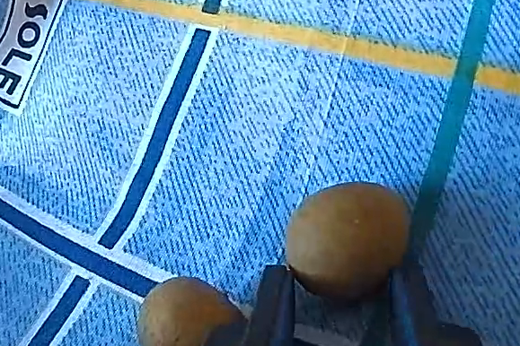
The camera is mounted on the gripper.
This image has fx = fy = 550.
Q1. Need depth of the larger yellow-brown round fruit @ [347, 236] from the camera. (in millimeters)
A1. 115 millimeters

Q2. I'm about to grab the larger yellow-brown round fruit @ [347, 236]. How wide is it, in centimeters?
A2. 2.7 centimeters

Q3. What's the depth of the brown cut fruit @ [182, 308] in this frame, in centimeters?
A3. 10.7 centimeters

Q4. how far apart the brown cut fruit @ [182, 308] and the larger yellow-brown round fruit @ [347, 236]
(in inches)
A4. 1.5 inches

